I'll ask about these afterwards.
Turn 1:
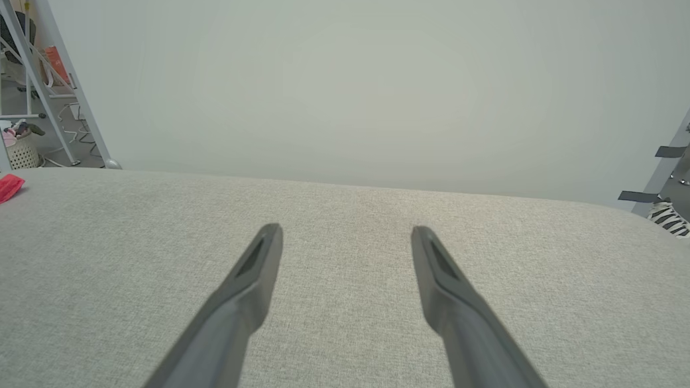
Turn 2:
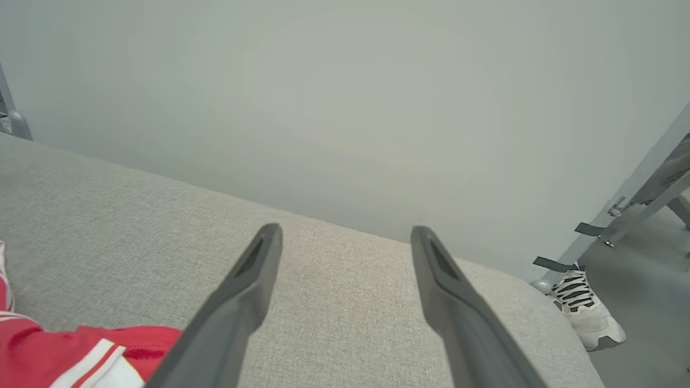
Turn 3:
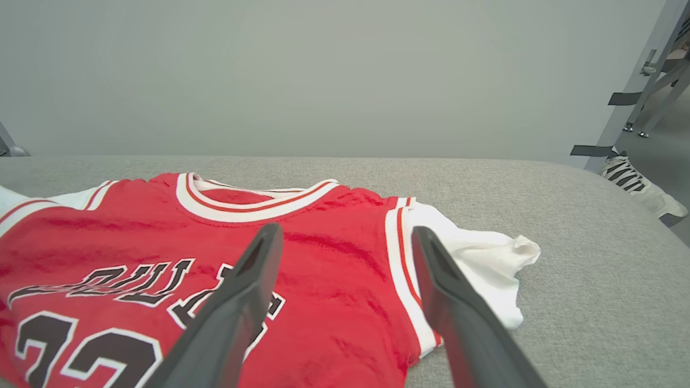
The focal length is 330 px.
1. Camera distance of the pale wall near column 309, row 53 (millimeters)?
The z-distance from the camera to the pale wall near column 309, row 53 is 506 mm.
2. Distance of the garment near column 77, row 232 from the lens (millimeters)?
The camera sees the garment near column 77, row 232 at a depth of 241 mm.
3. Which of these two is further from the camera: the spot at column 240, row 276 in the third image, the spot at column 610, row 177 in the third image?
Between the spot at column 240, row 276 in the third image and the spot at column 610, row 177 in the third image, the greater distance from the camera belongs to the spot at column 610, row 177 in the third image.
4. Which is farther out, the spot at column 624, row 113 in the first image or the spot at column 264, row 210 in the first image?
As for the spot at column 624, row 113 in the first image and the spot at column 264, row 210 in the first image, the farther away is the spot at column 624, row 113 in the first image.
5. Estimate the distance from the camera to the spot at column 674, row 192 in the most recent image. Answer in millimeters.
The z-distance from the camera to the spot at column 674, row 192 in the most recent image is 997 mm.
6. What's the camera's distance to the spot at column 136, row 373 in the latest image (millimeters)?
Relative to the camera, the spot at column 136, row 373 in the latest image sits at a depth of 135 mm.
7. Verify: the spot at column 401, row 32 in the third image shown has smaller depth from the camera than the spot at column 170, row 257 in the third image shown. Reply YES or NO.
NO
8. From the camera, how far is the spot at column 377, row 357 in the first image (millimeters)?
The spot at column 377, row 357 in the first image has a depth from the camera of 237 mm.
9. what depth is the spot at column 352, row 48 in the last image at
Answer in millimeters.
Judging by eye, the spot at column 352, row 48 in the last image is 496 mm from the camera.
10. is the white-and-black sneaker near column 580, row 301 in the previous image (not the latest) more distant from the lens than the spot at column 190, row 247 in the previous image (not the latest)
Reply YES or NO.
YES
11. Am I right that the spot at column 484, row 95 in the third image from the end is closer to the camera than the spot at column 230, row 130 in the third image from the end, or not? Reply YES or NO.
YES
